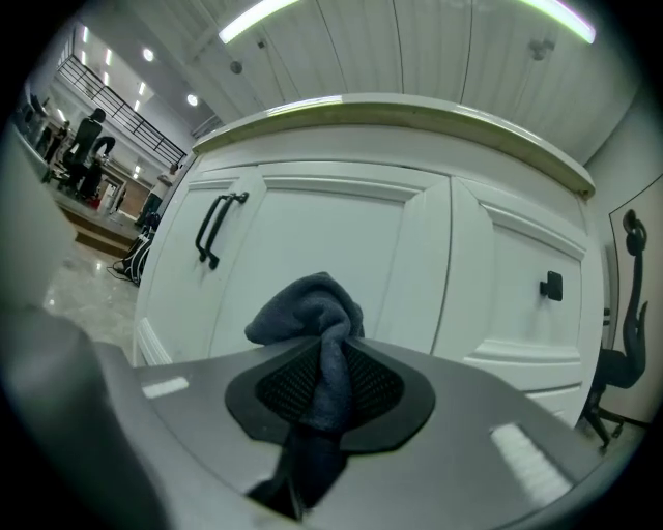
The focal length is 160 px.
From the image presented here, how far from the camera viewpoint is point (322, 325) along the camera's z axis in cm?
10.1

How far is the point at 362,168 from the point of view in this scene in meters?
0.17

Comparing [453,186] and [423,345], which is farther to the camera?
[453,186]

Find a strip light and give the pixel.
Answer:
[260, 16]

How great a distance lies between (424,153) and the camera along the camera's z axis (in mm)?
160

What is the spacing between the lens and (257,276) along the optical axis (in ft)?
0.55

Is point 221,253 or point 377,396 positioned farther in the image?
point 221,253

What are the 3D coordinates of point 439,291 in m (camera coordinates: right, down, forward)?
(0.091, 0.026, 0.121)

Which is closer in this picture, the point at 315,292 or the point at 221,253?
the point at 315,292

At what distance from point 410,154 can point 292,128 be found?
220mm

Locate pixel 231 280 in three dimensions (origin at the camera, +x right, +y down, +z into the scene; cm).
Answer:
(-13.1, 2.4, 17.5)

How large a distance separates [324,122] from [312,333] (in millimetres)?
306

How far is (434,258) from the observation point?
12.9cm

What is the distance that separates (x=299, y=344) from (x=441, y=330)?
0.379 ft

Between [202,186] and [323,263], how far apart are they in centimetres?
34.8

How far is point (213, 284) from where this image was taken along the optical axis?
0.18 metres

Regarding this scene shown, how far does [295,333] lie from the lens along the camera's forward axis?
0.10 m

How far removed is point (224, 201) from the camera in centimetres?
22.2
